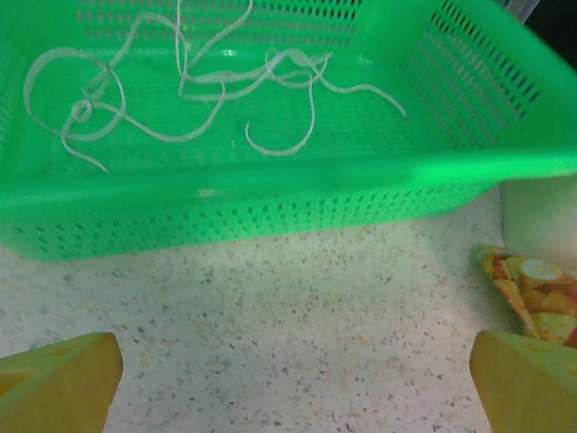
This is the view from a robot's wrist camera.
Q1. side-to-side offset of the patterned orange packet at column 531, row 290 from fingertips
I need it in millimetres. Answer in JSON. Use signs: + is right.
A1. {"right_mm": 137}

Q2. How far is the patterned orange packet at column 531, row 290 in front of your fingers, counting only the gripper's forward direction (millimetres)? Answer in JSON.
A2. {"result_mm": 95}

